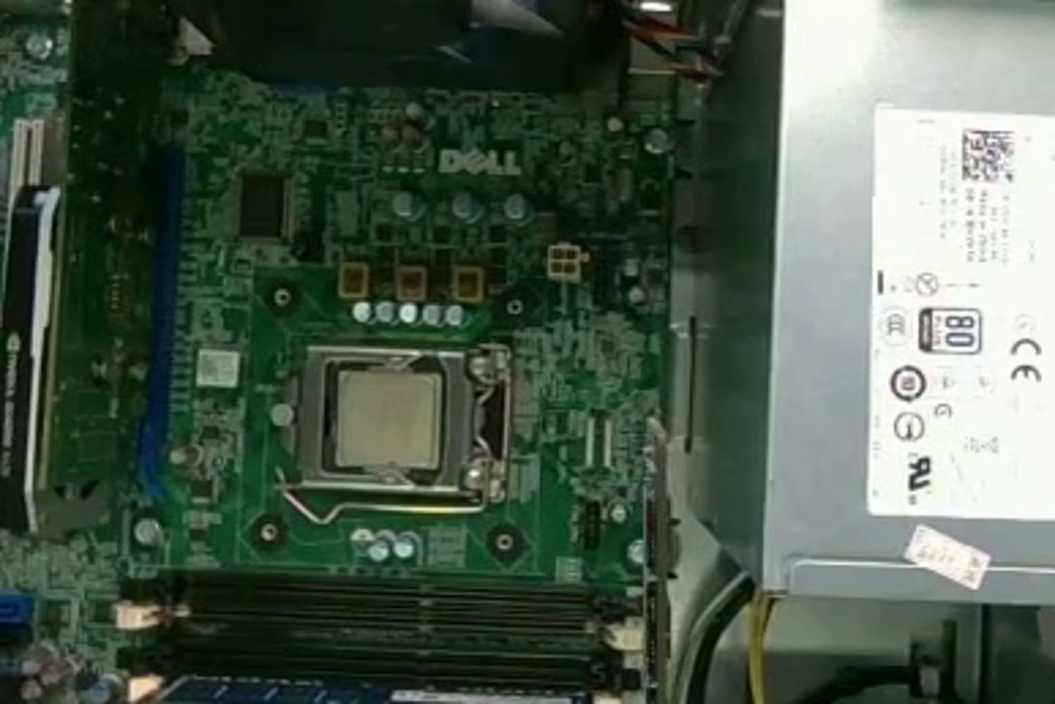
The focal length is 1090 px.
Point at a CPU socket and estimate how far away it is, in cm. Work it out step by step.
Pixel: (391, 421)
Edges: (295, 424), (508, 424)
Span in pixels = 508 - 295 = 213 px
Real span: about 6.7 cm
Depth = focal length * real span / span in pixels = 1090 * 6.7 / 213 = 34.3 cm
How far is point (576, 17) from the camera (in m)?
0.25
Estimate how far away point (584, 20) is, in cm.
24.8
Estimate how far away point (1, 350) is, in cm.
27.7
